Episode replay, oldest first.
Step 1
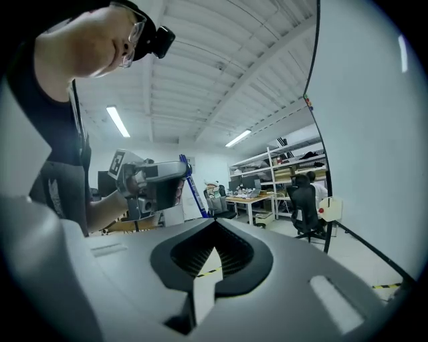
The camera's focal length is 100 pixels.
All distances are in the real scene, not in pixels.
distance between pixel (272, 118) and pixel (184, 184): 320 cm
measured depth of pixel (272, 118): 245 cm
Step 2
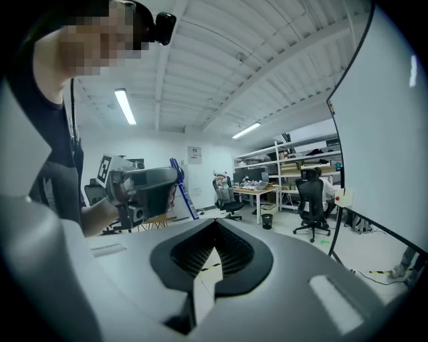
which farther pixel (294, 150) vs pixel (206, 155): pixel (294, 150)
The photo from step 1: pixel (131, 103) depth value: 151 cm
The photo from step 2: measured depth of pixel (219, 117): 248 cm
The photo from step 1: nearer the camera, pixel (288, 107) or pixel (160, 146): pixel (288, 107)
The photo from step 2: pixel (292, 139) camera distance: 445 cm
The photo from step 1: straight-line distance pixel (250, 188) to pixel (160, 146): 306 cm
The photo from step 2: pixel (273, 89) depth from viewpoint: 163 cm
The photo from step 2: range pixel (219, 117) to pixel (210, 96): 64 cm
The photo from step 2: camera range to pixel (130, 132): 241 cm
